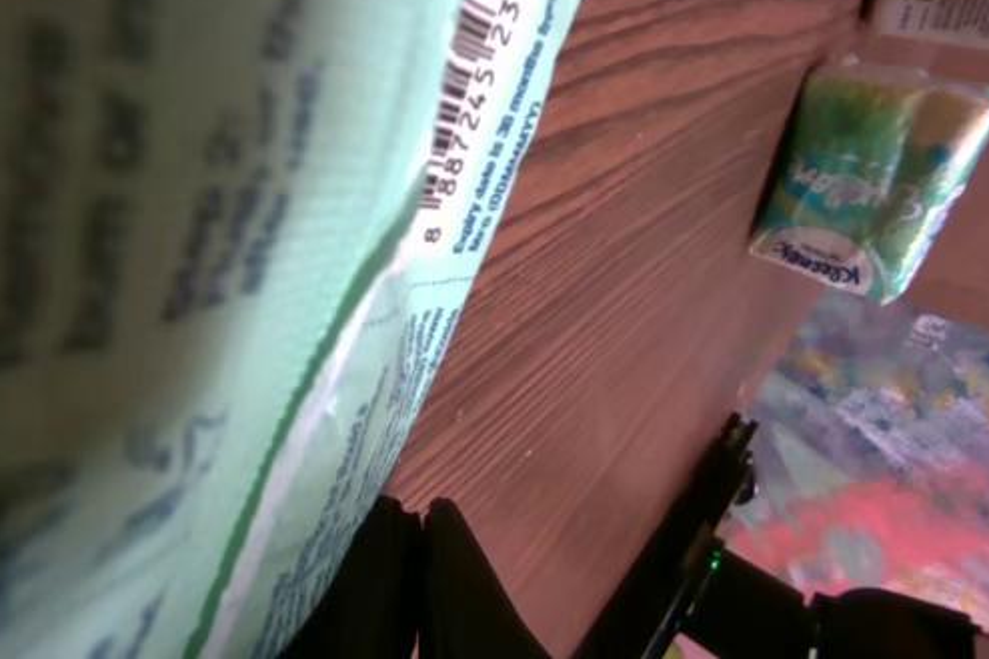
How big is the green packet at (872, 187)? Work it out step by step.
Real size ≈ 7.4 cm
Edge pixels: (840, 286), (911, 71)
Apparent size = √((911 − 840)² + (286 − 71)²) = 226 px
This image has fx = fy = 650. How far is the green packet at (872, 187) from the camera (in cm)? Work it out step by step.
Depth = focal length × real size / apparent size = 650 × 7.4 / 226 = 21.3 cm
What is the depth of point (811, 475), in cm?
96.4
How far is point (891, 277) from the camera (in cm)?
22.2
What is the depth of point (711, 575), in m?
0.389
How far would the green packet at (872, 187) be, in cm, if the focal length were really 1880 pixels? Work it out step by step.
Depth = focal length × real size / apparent size = 1880 × 7.4 / 226 = 61.6 cm
